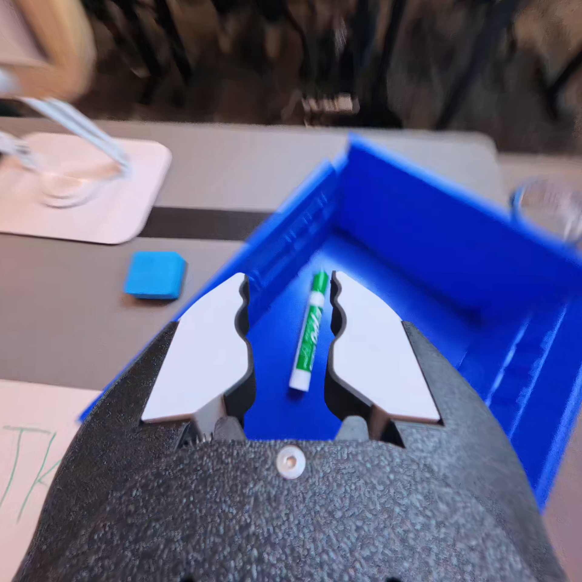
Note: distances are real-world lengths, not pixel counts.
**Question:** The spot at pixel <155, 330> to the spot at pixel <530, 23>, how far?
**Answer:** Around 300.6 cm

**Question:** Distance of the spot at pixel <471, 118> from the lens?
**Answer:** Around 140.0 cm

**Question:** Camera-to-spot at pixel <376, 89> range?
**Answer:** Around 117.7 cm

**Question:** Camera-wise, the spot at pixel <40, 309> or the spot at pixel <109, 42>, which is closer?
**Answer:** The spot at pixel <40, 309>

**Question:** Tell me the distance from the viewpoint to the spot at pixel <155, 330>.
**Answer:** Around 25.8 cm

